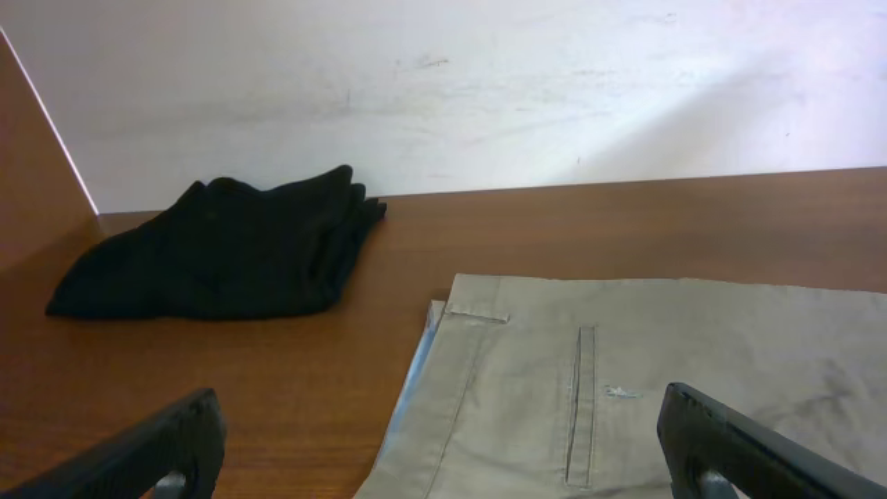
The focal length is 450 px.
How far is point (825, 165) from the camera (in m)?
0.593
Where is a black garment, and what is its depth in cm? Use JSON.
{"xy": [244, 255], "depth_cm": 45.7}
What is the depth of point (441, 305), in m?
0.406
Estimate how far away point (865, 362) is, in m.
0.313
